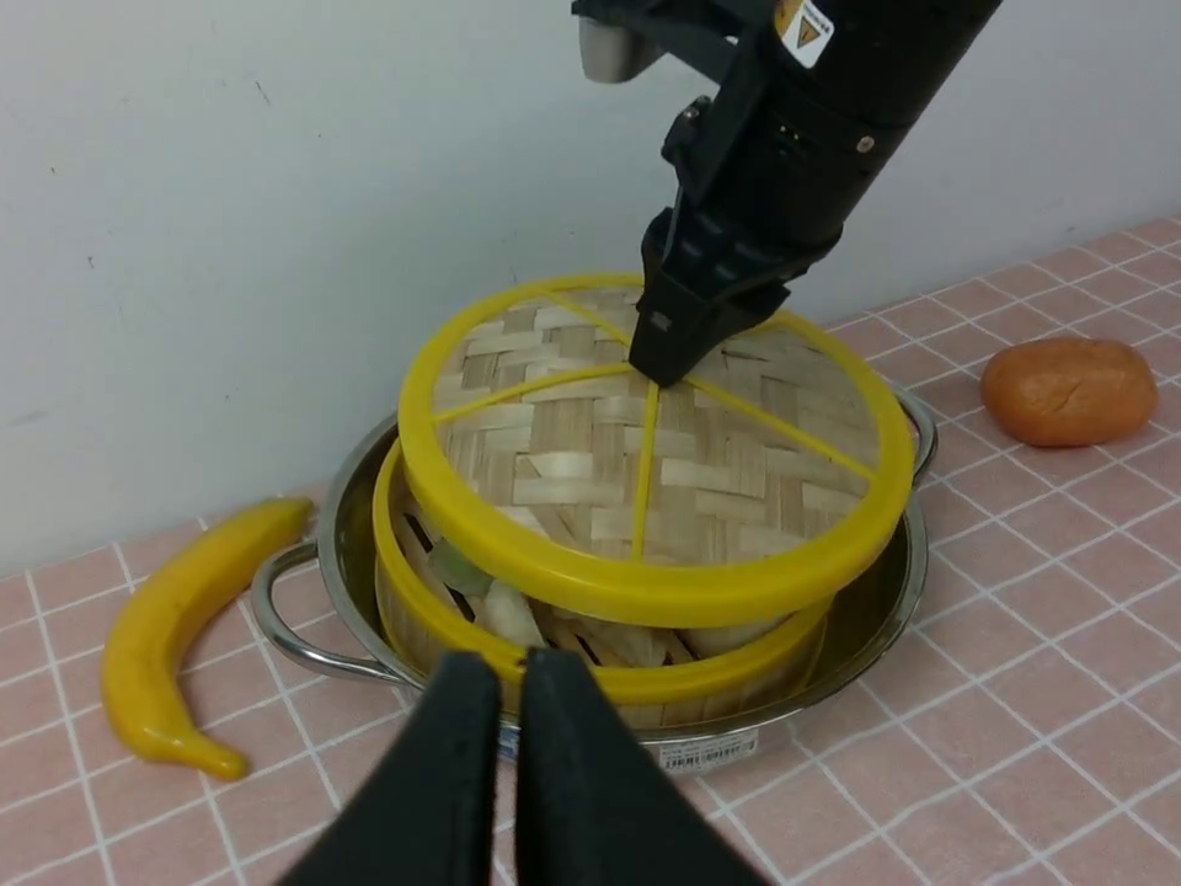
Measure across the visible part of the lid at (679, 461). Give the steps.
Real size ≈ 20.6 cm
Opposite edges: (401, 397), (900, 513)
Size in pixels = √((900 - 401)² + (513 - 397)²) = 512 px
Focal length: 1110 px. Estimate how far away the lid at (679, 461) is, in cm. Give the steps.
Distance = focal length · real size / size in pixels = 1110 · 20.6 / 512 = 44.7 cm
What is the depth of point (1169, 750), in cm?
46.8
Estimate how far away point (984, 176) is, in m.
0.742
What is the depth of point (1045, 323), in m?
0.746
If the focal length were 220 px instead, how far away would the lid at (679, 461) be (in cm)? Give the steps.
Distance = focal length · real size / size in pixels = 220 · 20.6 / 512 = 8.9 cm
